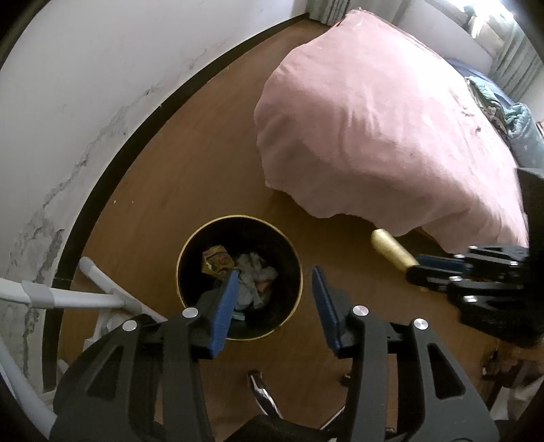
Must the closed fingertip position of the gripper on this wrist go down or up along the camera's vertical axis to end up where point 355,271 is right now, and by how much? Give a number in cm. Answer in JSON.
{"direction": "down", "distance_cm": 11.1}

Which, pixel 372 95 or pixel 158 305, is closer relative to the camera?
pixel 372 95

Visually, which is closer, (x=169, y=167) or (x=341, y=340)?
(x=341, y=340)

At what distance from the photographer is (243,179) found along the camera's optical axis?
0.705 m

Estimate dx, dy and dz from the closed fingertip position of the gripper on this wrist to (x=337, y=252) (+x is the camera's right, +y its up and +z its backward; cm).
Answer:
(20.1, -5.2, -48.2)

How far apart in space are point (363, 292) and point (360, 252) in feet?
0.415

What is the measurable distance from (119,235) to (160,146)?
379 millimetres

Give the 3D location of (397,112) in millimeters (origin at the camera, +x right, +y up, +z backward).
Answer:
(238, 212, -298)

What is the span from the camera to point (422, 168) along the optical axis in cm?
29.4

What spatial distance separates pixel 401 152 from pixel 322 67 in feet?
0.742

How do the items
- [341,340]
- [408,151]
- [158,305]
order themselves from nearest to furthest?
[341,340] < [408,151] < [158,305]

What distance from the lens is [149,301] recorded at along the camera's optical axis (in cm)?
54.0

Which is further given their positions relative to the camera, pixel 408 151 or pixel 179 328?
pixel 408 151

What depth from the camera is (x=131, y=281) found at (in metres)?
0.552

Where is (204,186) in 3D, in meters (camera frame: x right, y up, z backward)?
(-0.232, 0.129, -0.685)

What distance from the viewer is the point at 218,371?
0.485 m

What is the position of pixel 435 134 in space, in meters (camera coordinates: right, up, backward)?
(0.333, 0.184, -0.296)

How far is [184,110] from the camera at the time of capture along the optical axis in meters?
0.770

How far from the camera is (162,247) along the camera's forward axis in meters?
0.605

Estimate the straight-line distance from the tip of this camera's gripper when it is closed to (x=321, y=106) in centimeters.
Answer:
29.8

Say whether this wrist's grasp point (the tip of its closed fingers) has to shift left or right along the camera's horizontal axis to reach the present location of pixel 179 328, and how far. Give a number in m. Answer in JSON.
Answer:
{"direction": "left", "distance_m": 0.037}

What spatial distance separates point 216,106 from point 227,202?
0.491 m

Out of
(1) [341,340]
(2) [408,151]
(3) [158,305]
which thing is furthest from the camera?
(3) [158,305]

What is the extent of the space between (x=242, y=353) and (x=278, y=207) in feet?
1.525

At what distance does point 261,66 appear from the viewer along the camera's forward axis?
3.173 ft

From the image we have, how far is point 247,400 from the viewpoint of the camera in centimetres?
45.4

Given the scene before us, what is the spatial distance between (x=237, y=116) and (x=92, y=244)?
78.6 centimetres
